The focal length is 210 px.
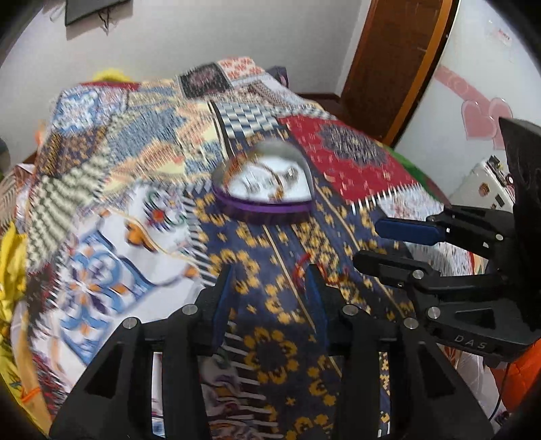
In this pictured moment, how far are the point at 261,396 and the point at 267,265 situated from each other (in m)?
0.10

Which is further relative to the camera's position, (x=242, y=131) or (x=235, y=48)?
(x=235, y=48)

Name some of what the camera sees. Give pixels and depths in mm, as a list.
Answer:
- brown door (396, 64): 1086 mm
- purple heart-shaped box (267, 190): 194 mm

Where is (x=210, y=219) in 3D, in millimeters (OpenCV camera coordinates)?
(-58, 2, 190)

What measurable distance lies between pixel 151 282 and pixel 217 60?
1.47m

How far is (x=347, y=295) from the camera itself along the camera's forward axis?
0.15 meters

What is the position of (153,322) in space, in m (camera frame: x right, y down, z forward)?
(-0.050, 0.044, 0.069)

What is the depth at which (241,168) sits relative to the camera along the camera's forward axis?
20.6cm

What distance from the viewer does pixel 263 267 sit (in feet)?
0.55

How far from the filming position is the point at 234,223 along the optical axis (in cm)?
19.4

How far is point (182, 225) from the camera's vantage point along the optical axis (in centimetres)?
17.9

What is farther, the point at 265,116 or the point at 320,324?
the point at 265,116

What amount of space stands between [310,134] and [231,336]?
274mm

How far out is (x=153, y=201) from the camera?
0.569ft

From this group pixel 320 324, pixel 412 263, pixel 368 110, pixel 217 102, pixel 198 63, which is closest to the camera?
pixel 320 324

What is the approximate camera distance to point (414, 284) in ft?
0.29

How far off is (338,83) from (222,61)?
1.73 metres

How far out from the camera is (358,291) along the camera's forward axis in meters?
0.15
